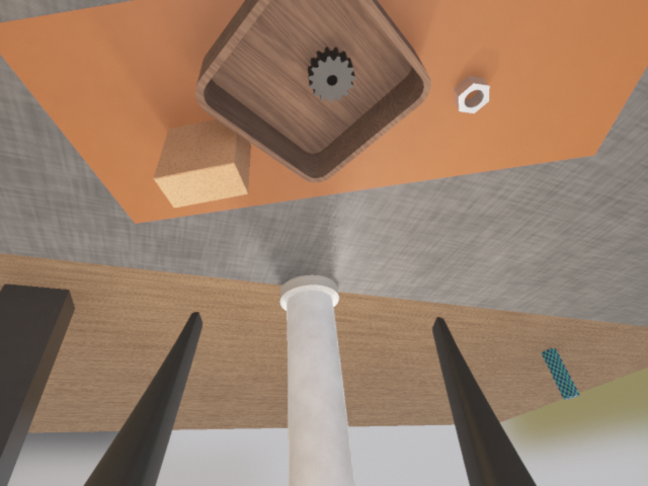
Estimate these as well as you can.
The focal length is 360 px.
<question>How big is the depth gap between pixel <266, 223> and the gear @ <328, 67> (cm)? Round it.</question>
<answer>16</answer>
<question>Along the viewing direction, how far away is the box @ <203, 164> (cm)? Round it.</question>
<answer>28</answer>
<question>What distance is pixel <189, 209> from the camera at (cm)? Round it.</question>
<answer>40</answer>
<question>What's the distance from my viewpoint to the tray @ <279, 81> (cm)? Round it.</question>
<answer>29</answer>
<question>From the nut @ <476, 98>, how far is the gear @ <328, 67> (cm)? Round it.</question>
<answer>14</answer>
